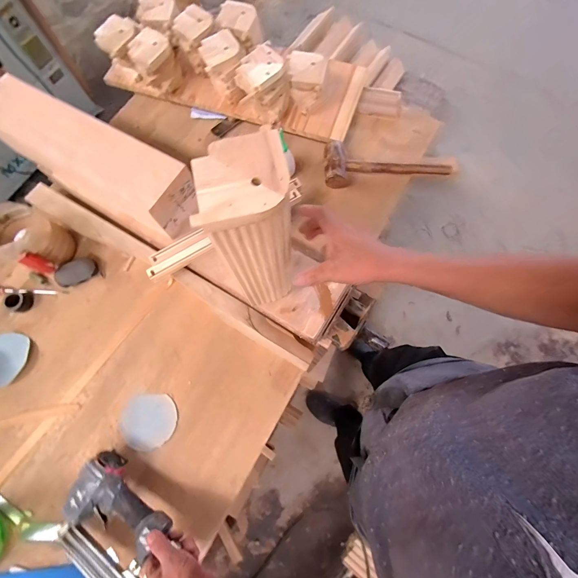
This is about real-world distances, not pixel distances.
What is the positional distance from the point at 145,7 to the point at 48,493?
1146 millimetres

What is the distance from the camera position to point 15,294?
678 mm

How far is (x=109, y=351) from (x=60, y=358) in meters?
0.098

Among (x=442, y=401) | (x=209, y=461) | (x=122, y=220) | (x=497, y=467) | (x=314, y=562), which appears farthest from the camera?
(x=314, y=562)

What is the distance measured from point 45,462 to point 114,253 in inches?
18.13

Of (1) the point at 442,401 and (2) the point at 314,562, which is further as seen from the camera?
(2) the point at 314,562

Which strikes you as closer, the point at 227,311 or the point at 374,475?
the point at 374,475

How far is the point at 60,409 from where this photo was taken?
24.66 inches

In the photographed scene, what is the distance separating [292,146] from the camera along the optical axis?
793 mm

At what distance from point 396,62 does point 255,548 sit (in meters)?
2.310

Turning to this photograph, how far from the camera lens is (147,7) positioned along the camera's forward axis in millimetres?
768

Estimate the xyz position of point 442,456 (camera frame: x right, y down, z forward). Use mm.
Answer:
(136, 148, 265)

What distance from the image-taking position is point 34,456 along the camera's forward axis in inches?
23.84

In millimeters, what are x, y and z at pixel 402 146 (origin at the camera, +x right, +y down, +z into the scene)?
(303, -379, 799)

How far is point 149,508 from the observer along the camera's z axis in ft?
1.771

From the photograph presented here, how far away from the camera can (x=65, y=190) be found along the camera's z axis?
0.722 meters

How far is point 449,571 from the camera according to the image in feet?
0.712

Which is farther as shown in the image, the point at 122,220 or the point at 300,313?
the point at 122,220

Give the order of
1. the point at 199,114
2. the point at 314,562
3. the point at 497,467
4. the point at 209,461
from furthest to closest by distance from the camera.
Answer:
the point at 314,562, the point at 199,114, the point at 209,461, the point at 497,467

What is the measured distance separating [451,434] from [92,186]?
0.777 m

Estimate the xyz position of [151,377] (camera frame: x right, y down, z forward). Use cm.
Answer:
(-29.9, 19.2, 65.1)

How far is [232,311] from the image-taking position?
65.0cm

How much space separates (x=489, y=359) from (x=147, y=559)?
4.980 ft
